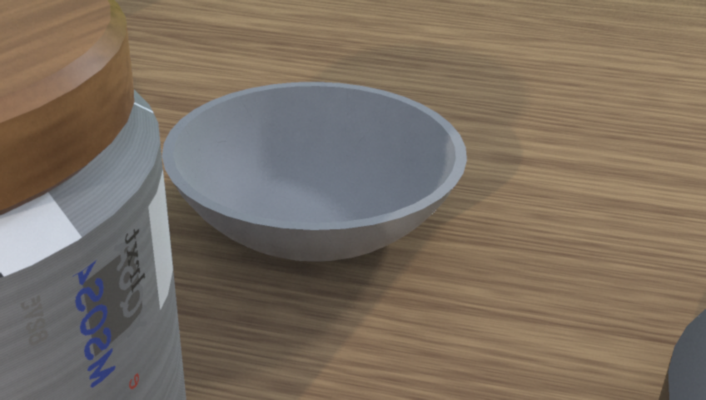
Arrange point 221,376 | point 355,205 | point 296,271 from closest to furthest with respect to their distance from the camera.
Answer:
point 221,376, point 296,271, point 355,205

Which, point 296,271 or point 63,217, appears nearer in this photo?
point 63,217

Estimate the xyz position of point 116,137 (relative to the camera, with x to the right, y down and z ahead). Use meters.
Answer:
(-0.033, -0.009, 0.122)

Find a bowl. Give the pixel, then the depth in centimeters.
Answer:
(314, 167), 27.1 centimeters

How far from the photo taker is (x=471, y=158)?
288 mm

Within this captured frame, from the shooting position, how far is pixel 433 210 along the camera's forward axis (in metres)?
0.223

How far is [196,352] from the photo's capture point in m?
0.205

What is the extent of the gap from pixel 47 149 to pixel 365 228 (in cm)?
11.0

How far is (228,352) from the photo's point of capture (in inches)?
8.10

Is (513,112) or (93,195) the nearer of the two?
(93,195)

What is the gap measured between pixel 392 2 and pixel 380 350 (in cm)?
24.4

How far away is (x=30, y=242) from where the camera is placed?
109mm

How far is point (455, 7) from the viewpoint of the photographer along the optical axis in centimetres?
41.1

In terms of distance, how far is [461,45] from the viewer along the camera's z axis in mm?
371

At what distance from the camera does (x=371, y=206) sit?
25.4 cm

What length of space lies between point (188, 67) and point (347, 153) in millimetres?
103

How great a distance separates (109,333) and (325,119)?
15.9cm

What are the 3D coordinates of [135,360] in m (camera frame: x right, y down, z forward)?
(-0.033, 0.024, 0.132)
